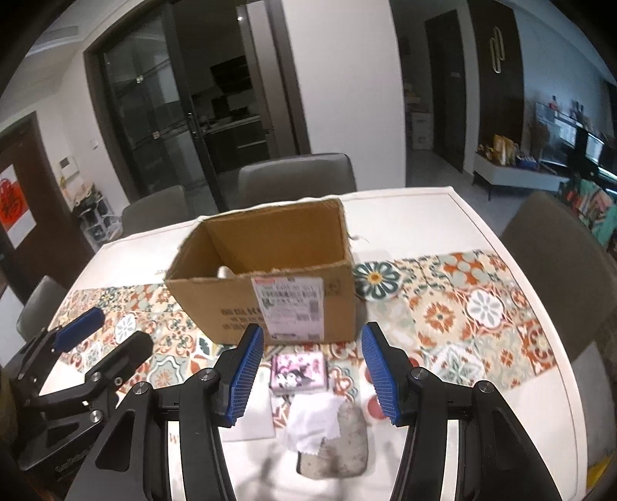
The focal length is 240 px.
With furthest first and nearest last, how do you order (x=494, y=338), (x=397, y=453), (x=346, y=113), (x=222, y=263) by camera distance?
(x=346, y=113), (x=222, y=263), (x=494, y=338), (x=397, y=453)

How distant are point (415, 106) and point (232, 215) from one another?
3.662 metres

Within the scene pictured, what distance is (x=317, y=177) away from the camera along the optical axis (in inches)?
25.65

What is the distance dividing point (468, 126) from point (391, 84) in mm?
1547

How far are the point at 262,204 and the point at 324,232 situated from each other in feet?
1.198

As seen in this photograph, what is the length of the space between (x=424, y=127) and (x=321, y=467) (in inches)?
145.60

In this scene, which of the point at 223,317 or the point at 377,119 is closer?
the point at 223,317

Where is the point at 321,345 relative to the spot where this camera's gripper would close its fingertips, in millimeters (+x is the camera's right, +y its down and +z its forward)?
(12, 77, 195)

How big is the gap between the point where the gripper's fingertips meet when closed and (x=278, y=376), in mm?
178

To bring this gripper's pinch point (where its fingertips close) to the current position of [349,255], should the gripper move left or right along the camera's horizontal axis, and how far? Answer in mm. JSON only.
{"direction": "right", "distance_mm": 35}

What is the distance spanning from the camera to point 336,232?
360mm

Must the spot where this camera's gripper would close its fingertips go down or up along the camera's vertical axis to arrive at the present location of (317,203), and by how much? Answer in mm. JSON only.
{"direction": "up", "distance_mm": 124}

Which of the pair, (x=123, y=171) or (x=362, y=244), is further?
(x=123, y=171)

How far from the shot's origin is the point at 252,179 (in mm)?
682

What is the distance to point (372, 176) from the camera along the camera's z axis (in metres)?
1.401

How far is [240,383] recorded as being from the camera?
8.0cm

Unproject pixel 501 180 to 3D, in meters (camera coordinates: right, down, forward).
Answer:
(1.758, -0.787, 1.583)

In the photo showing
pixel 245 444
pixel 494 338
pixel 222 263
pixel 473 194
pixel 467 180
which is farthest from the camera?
pixel 467 180

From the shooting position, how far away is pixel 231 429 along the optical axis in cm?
24.4

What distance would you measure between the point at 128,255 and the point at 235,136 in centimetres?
289.2

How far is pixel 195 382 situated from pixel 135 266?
0.710 m

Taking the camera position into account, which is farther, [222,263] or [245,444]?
[222,263]

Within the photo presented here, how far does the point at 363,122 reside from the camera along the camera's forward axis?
1.163 meters

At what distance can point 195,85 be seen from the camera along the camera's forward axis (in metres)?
2.432

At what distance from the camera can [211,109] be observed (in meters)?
2.828

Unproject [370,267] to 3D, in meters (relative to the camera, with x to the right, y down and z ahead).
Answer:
(0.107, 0.003, 0.423)

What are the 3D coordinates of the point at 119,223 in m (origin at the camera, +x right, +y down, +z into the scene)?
(-1.605, -0.353, 1.480)
